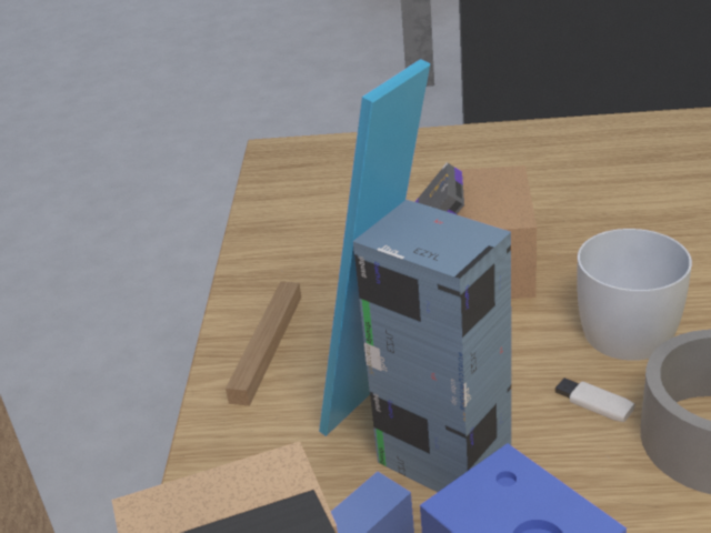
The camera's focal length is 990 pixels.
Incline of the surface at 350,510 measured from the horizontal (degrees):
0
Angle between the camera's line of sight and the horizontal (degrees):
34
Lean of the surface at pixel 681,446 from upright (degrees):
0
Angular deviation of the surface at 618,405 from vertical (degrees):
89
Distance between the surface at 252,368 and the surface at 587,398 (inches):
9
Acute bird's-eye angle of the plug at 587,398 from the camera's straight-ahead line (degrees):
48
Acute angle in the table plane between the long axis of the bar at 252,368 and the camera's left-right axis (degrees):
76
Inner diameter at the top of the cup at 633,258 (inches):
3
